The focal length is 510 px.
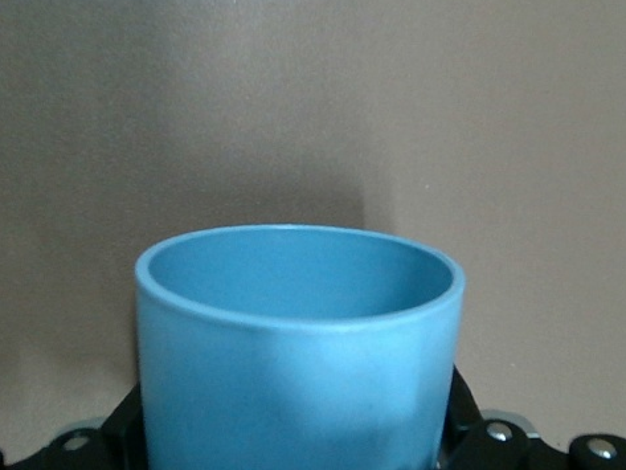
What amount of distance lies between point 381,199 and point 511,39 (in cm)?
7.8

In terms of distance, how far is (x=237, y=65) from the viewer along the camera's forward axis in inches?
6.51

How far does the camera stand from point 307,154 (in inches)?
6.80

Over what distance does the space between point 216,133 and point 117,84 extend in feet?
0.108

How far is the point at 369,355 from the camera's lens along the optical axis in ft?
0.316

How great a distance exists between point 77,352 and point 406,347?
11.2 cm

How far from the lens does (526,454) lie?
109mm

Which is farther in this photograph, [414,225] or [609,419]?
[609,419]

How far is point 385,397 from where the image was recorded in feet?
0.331

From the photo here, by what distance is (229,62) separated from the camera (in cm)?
16.5

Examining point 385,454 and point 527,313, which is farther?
point 527,313

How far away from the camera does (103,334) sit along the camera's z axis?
6.50 inches

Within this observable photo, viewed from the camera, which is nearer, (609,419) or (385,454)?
(385,454)

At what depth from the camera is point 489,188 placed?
0.615 ft

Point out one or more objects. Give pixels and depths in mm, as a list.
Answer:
- cup [297,376]: 94 mm

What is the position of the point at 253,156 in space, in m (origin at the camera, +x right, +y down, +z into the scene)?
(-0.020, -0.026, 0.169)

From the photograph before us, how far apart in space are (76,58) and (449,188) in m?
0.130

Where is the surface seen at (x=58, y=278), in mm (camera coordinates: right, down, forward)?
(-77, 13, 160)
